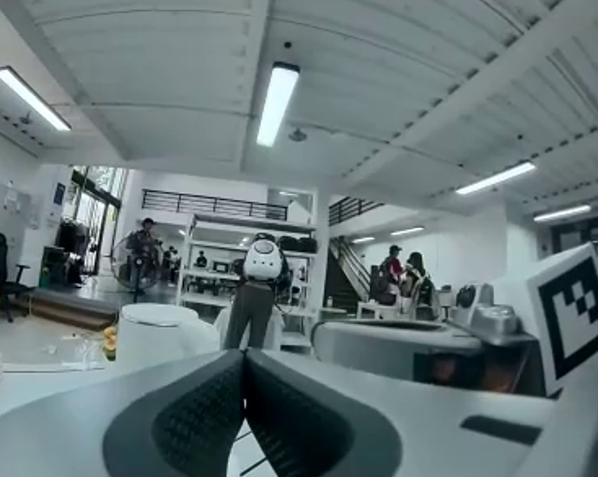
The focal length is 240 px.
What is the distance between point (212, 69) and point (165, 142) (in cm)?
173.7

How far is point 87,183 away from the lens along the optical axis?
153.57 inches

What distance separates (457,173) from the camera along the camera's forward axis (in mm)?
3688

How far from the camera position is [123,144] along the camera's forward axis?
9.720 feet

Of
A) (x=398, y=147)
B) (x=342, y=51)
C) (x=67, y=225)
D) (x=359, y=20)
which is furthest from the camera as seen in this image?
(x=67, y=225)

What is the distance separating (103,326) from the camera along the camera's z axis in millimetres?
2478

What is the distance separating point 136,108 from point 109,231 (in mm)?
3319

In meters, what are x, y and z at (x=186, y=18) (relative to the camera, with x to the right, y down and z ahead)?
(-0.724, -1.613, 1.289)

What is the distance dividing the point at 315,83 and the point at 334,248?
432.9cm

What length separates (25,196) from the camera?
2232 millimetres

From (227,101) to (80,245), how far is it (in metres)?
4.23

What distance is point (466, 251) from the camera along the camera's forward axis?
16.465 feet

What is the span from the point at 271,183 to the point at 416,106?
2.38 metres

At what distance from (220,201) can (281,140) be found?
2393mm

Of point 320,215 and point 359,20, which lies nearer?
point 359,20

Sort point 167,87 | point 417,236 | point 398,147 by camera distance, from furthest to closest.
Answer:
point 417,236 > point 398,147 > point 167,87

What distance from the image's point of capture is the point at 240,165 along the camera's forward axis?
11.841 feet

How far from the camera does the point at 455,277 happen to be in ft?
16.83

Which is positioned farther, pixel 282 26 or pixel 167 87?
pixel 167 87

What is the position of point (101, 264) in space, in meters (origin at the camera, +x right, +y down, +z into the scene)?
(-4.120, 0.583, 4.136)

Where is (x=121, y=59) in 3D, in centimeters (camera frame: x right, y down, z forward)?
(-149.6, -164.0, 152.3)

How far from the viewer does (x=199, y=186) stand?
4.72 meters

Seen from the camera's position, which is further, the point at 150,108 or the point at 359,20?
the point at 150,108
